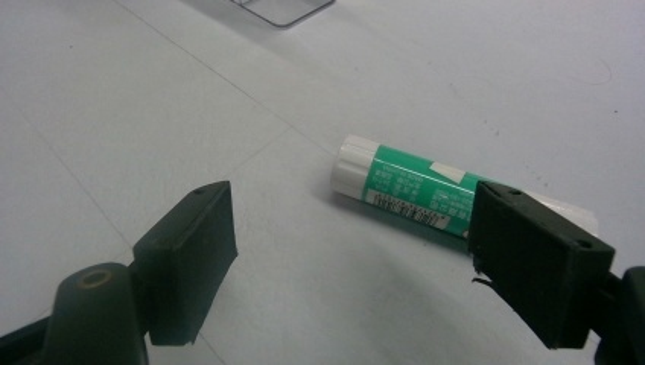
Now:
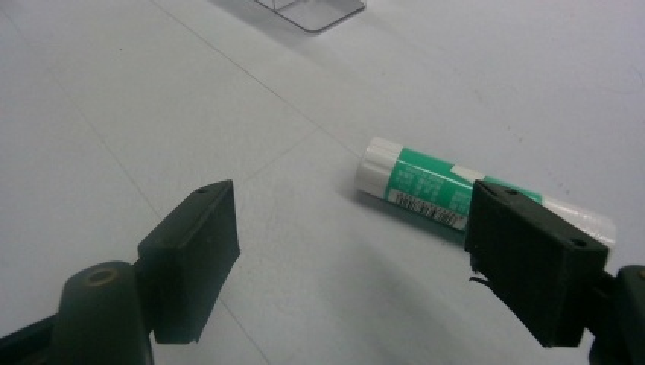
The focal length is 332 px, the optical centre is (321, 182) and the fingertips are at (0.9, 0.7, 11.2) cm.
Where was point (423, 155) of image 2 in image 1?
[401, 153]
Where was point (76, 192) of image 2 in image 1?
[20, 207]
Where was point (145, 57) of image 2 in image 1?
[99, 54]
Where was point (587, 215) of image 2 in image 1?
[569, 209]
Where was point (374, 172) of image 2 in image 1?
[350, 172]
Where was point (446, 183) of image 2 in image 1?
[426, 181]
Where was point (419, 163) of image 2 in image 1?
[397, 161]
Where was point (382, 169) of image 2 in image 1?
[359, 169]
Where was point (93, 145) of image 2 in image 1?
[40, 153]
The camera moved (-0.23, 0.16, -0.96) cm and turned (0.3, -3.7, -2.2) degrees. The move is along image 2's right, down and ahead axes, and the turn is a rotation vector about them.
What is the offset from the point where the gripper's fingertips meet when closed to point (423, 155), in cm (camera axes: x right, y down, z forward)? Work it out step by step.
In image 1: (401, 153)
Lens distortion: small
Without the rotation = (401, 153) rotated by (-0.3, 3.7, 2.2) degrees = (425, 158)
Shift in y = 158 - 155 = 3 px, too small to triangulate
Depth ≈ 14.4 cm
Right of the camera = (x - centre x) · depth / focal length = (423 - 321) · 14.4 / 332 = 4.4 cm
Down from the camera = (y - centre y) · depth / focal length = (155 - 182) · 14.4 / 332 = -1.2 cm
Offset = (right, down, depth) - fingertips = (4.4, -1.2, 14.4) - (0.9, 0.7, 11.2) = (3.5, -1.9, 3.2) cm
Is that point where the fingertips would close? no
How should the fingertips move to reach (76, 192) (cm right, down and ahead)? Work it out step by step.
In image 1: (20, 207)
Lens distortion: small
Without the rotation = (20, 207) rotated by (-0.3, 3.7, 2.2) degrees = (56, 197)
Shift in x = 56 - 76 = -20 px
Pixels from centre = 56 - 321 = -265 px
Depth = (focal length · move right - pixels from centre · move ahead) / shift = (332 · (-0.23) - (-265) · (-0.96)) / (-20) = (-76.36 - 254.4) / (-20) = -330.76 / (-20) = 16.5 cm
Right of the camera = (x - centre x) · depth / focal length = (76 - 321) · 16.5 / 332 = -12.2 cm
Down from the camera = (y - centre y) · depth / focal length = (192 - 182) · 16.5 / 332 = 0.5 cm
Offset = (right, down, depth) - fingertips = (-12.2, 0.5, 16.5) - (0.9, 0.7, 11.2) = (-13.1, -0.2, 5.3) cm
Is that point where the fingertips would close? no
